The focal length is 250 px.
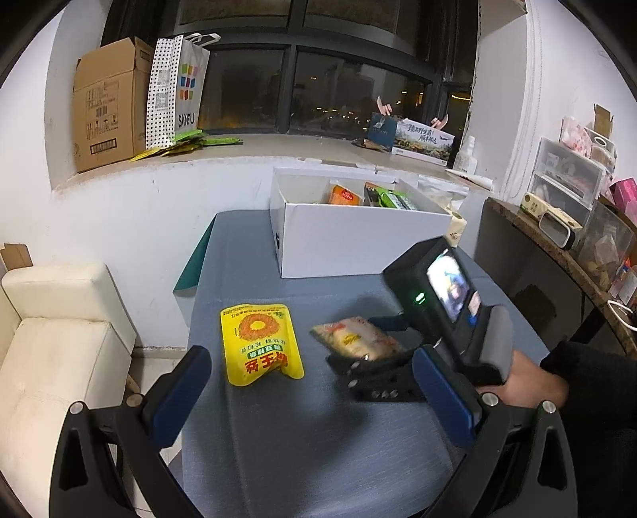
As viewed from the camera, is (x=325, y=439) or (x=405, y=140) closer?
(x=325, y=439)

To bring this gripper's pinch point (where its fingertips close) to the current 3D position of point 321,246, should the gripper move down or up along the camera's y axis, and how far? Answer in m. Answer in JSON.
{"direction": "up", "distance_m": 0.076}

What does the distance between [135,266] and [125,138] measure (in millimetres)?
379

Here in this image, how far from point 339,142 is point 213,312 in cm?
82.2

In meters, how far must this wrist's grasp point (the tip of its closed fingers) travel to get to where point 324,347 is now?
0.156

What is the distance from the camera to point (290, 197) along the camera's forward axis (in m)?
0.492

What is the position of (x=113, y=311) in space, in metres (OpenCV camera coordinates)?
(-0.618, 0.110, 0.563)

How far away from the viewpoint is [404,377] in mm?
173

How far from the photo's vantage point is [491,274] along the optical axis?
95.7 centimetres

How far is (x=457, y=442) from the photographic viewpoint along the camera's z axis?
6.1 cm

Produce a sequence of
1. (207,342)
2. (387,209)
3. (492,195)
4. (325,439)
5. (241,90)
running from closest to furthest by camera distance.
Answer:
(325,439) < (207,342) < (387,209) < (492,195) < (241,90)

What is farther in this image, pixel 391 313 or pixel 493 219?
pixel 493 219

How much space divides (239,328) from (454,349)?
0.727 feet

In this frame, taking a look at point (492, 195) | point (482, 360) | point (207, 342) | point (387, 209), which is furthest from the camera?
point (492, 195)

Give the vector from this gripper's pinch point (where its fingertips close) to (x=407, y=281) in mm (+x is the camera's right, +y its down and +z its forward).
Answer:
(60, -31, 18)

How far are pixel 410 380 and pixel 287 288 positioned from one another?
8.90 inches

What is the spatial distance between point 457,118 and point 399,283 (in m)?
1.182

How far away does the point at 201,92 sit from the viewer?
709 mm

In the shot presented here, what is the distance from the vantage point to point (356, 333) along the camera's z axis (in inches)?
10.93

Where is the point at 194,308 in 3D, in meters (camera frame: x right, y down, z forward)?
(-0.163, 0.044, 0.305)

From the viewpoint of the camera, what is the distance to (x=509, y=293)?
1131mm

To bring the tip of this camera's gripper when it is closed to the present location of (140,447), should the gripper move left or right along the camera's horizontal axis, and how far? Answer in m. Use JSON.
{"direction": "left", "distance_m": 0.048}

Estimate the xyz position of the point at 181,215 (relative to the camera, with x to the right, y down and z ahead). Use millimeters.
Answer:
(-318, -146, 515)

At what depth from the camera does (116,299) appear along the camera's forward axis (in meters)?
0.579

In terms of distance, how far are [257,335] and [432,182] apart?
0.484m

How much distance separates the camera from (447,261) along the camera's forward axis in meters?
0.181

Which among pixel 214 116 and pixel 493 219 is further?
pixel 214 116
